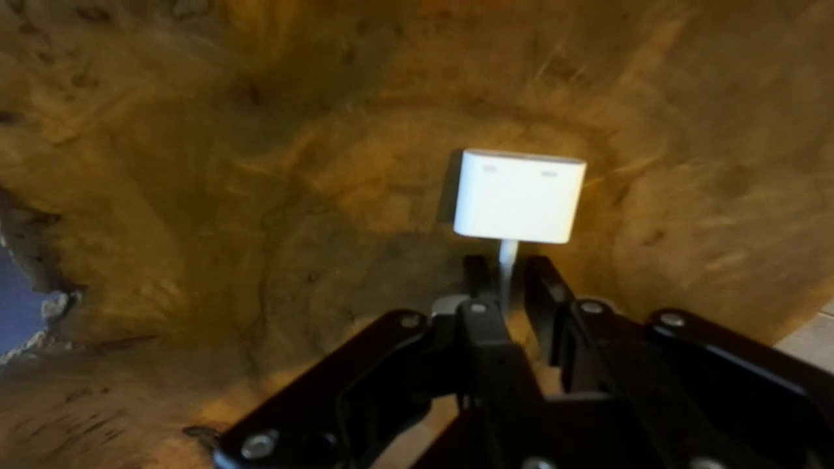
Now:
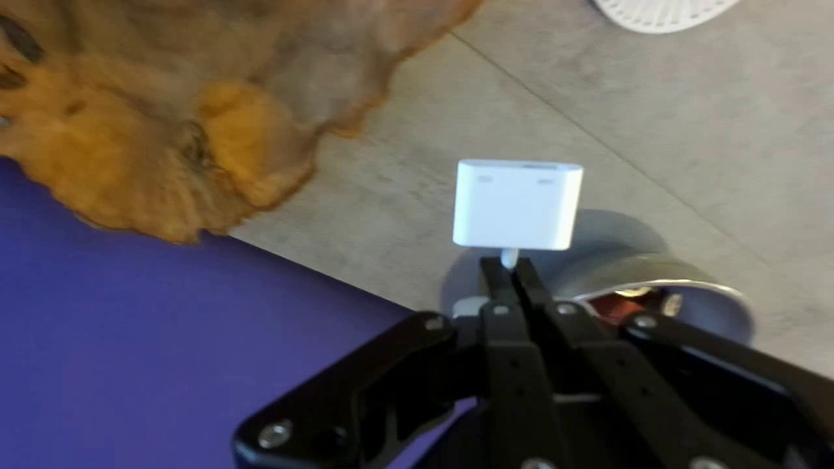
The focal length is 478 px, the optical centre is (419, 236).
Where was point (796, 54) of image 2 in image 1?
out of view
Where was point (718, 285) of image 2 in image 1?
out of view
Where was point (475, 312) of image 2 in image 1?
on the gripper
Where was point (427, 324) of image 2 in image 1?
on the gripper
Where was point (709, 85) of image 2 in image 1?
out of view
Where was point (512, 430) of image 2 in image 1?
on the gripper
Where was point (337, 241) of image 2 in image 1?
out of view
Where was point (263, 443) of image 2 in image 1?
on the gripper
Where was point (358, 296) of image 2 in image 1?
out of view
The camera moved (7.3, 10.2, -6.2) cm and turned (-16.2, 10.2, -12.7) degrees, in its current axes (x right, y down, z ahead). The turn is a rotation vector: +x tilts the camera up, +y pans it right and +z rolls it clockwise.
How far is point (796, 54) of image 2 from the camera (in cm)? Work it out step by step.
In image 1: out of view, so can't triangulate
Estimated depth ≈ 28.4 cm
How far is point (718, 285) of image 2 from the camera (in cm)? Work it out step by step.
In image 1: out of view, so can't triangulate
Estimated depth ≈ 32.7 cm
